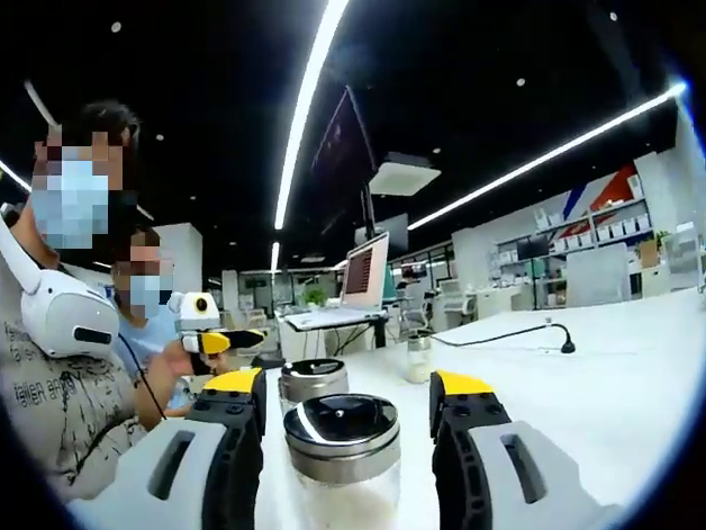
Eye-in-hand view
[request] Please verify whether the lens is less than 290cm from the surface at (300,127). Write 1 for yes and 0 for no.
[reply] 1
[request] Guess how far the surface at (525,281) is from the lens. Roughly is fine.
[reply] about 334cm
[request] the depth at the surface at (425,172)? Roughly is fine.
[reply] about 314cm
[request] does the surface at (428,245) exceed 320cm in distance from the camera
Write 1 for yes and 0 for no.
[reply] 1
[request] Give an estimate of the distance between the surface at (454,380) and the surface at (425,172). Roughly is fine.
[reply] about 349cm
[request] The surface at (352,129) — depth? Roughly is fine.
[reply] about 67cm
